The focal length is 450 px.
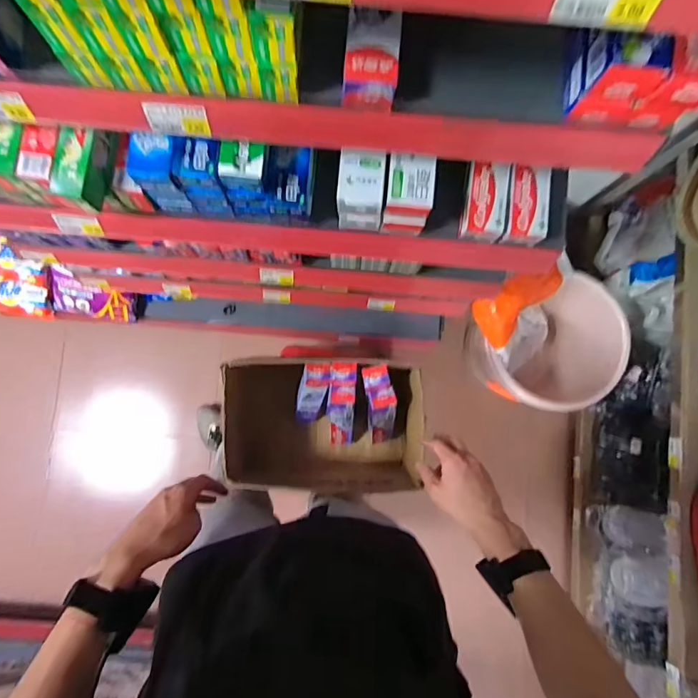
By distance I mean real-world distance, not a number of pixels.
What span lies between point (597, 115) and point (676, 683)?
42.56 inches

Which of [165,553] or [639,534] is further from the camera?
[639,534]

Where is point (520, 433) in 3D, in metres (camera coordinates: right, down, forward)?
(0.574, 0.287, 1.526)

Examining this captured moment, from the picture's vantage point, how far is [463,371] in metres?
1.49

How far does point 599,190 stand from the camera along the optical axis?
4.339 feet

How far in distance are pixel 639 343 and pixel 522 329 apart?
1.045 feet

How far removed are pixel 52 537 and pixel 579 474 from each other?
5.203 ft

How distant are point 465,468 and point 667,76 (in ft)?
1.41

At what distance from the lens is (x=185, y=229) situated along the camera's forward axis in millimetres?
725

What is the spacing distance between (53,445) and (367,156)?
53.73 inches

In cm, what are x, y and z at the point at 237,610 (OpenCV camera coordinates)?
(-11.6, 27.2, 45.5)

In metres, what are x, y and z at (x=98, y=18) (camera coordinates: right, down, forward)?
(-0.190, -0.249, 0.332)

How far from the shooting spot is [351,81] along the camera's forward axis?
15.25 inches

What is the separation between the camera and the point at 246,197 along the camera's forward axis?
0.52 meters

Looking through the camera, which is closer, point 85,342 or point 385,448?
point 385,448

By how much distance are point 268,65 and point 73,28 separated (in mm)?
152

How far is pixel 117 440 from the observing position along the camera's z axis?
4.514 feet

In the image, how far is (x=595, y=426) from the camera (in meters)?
1.30

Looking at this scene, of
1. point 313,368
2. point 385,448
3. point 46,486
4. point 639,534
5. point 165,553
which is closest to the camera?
point 165,553

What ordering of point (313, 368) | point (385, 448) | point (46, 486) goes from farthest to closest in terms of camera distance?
1. point (46, 486)
2. point (385, 448)
3. point (313, 368)

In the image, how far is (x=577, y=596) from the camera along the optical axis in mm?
1247

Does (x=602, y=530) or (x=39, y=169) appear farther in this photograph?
(x=602, y=530)

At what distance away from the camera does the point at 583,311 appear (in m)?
1.30
